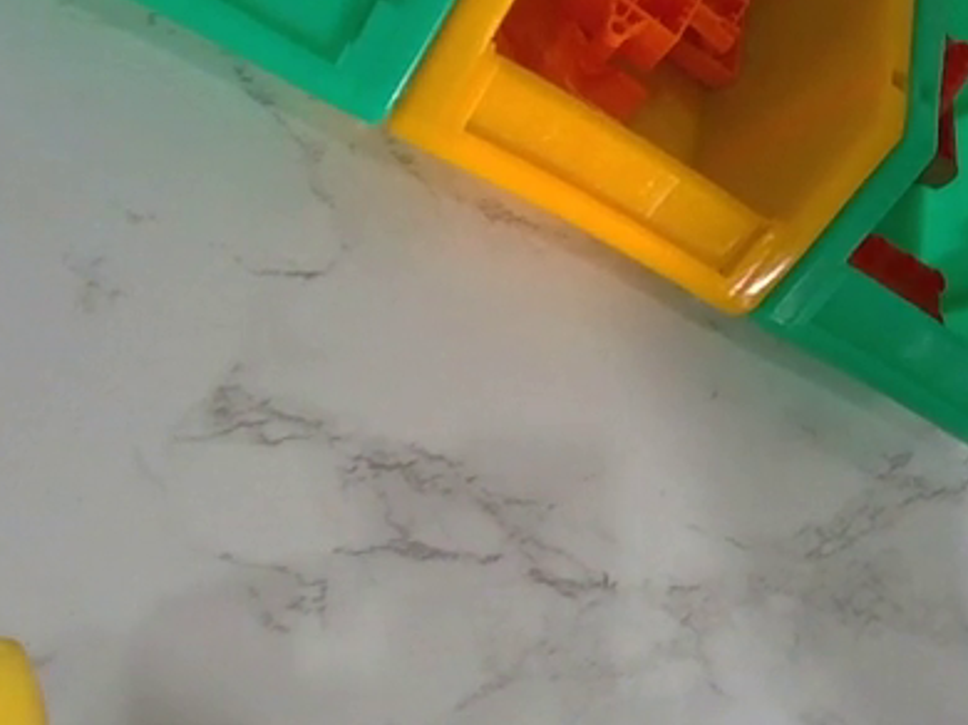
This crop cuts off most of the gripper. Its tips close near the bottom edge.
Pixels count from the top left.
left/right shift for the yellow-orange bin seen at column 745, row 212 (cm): right 5.9
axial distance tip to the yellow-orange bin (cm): 19.1
